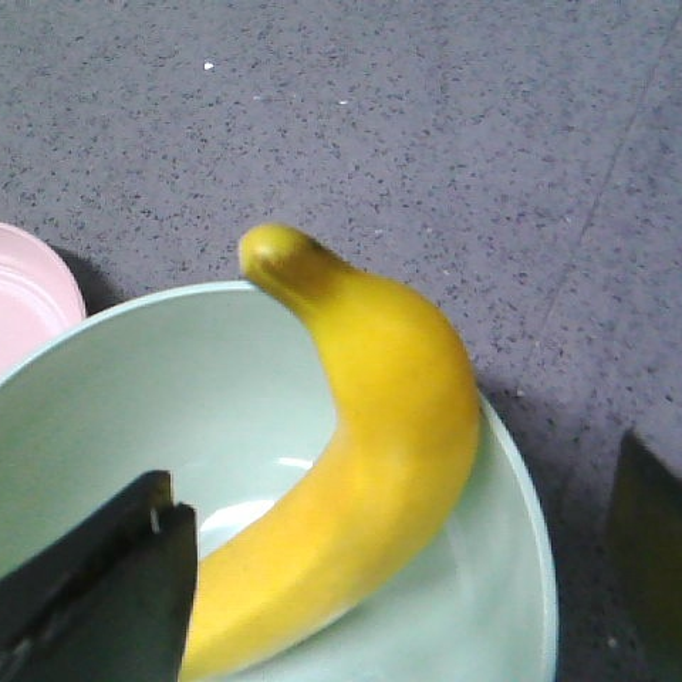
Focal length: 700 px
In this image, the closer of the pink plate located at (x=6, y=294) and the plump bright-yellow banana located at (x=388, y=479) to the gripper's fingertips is the plump bright-yellow banana.
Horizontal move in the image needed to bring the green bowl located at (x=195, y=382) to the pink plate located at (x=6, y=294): left.
